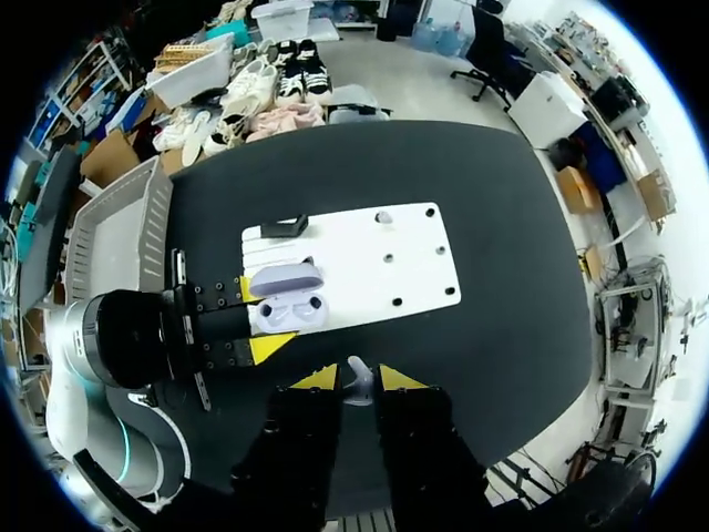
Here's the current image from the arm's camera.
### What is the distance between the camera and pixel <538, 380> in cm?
31.9

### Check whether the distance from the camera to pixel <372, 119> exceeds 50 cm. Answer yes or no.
yes

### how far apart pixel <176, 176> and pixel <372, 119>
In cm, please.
102.6

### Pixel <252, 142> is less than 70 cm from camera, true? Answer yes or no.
yes

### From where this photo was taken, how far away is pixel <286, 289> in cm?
14.5

